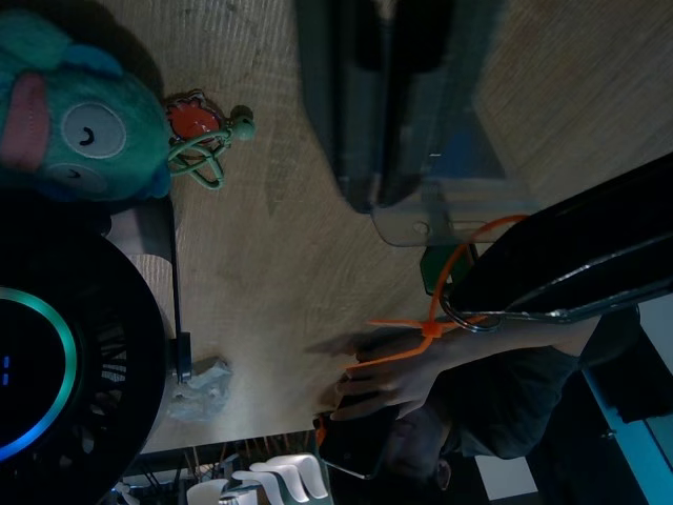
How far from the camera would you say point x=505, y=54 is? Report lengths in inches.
8.8
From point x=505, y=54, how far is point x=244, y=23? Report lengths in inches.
5.3
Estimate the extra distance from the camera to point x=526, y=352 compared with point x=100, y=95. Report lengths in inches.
20.0
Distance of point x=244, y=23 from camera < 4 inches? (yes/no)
no
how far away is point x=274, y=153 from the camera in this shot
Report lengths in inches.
9.9
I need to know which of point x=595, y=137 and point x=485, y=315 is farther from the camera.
point x=595, y=137
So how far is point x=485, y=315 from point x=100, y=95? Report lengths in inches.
6.6
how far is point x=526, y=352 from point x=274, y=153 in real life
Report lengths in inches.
23.0
